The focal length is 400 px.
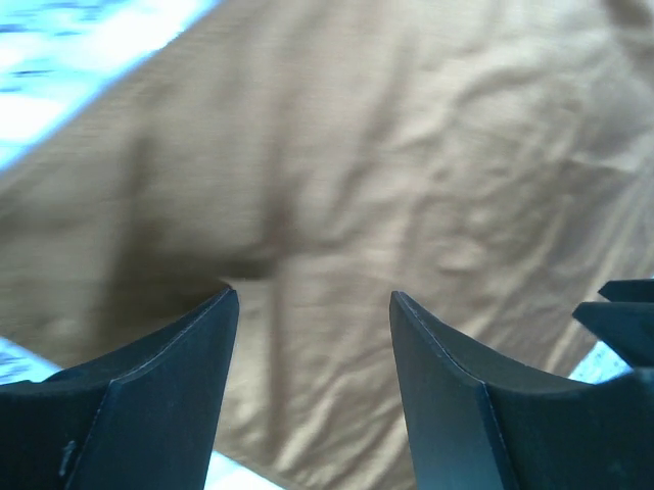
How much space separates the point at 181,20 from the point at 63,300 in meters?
0.09

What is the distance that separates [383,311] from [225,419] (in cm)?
9.4

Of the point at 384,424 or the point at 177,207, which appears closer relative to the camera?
the point at 177,207

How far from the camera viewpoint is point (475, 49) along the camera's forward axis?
0.568ft

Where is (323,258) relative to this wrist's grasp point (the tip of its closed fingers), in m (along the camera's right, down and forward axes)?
(0.004, -0.015, 0.024)

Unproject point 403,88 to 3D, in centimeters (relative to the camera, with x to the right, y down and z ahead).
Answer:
(2.9, -6.5, 16.0)

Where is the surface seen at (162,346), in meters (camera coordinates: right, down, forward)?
(-0.039, 0.022, 0.092)

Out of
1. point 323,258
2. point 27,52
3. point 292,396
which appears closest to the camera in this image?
point 27,52

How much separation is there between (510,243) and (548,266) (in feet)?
0.24

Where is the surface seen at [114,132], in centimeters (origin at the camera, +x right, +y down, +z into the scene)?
(-6.0, -3.3, 11.1)

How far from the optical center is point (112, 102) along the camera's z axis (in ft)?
0.35

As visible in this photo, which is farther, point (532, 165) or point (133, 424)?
point (532, 165)

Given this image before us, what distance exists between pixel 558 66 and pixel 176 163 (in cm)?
20.4

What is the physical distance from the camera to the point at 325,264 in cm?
17.6

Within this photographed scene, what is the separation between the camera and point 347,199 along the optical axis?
0.550 ft

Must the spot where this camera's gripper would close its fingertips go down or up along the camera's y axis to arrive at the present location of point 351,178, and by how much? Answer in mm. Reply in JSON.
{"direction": "up", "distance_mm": 48}

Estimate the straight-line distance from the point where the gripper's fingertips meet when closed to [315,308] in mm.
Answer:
35

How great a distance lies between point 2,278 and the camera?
11.0 cm

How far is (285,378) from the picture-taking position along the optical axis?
0.627 ft

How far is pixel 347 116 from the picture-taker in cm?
15.1

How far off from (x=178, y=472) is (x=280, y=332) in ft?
0.29

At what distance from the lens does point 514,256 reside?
0.27m

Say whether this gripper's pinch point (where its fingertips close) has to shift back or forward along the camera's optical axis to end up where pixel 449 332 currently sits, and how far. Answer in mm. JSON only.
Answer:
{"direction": "back", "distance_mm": 48}

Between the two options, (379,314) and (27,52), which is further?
(379,314)

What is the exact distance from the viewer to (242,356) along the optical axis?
171 millimetres

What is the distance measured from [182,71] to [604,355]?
23.58 inches

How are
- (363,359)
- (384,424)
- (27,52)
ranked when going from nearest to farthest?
(27,52) < (363,359) < (384,424)
